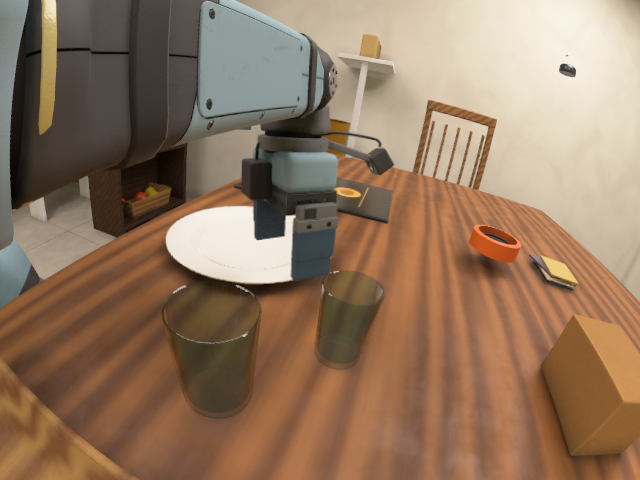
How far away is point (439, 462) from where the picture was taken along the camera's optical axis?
8.43 inches

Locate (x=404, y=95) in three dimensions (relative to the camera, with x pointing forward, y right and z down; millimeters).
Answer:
(2191, 648, -1108)

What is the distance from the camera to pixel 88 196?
98.40 inches

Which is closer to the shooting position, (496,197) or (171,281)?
(171,281)

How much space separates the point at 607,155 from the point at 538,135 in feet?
2.460

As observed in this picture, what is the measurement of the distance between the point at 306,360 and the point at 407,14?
8.360ft

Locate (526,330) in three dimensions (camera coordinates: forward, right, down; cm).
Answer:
(40.7, 32.3, 14.2)

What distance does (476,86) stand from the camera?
6.596 ft

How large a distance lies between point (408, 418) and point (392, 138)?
2349 mm

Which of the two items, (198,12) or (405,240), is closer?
(198,12)

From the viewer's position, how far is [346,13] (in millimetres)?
2034

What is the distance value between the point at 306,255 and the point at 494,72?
2.487 metres

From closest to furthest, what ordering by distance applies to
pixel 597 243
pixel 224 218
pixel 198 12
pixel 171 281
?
pixel 198 12 < pixel 171 281 < pixel 224 218 < pixel 597 243

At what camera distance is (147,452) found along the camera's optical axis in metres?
0.183

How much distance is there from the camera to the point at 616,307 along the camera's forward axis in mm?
508

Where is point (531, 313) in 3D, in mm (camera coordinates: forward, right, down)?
(453, 367, 128)

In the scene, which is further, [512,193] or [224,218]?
[512,193]

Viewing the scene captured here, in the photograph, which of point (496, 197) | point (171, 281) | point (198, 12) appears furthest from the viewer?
point (496, 197)

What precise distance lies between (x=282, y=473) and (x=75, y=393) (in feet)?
0.656

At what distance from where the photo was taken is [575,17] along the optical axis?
4.907 feet

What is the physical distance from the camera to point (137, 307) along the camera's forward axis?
1.092 feet

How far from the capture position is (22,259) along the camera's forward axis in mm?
543

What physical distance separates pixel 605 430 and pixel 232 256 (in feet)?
1.755
